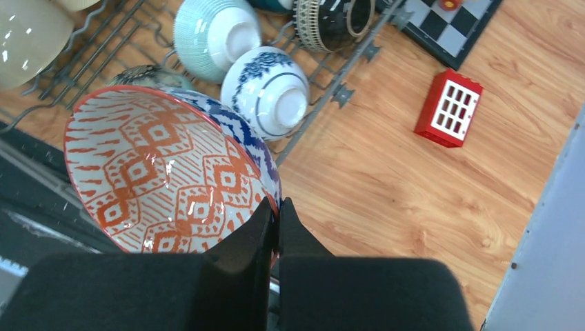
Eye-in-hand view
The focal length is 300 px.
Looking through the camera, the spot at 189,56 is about 334 mm away.
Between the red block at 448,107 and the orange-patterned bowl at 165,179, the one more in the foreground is the orange-patterned bowl.
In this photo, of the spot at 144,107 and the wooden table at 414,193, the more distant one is the wooden table at 414,193.
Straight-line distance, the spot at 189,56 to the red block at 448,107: 355 mm.
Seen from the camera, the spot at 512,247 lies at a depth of 473 mm.
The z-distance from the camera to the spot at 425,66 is 454 mm.
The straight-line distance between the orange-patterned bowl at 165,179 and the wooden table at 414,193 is 379 mm.
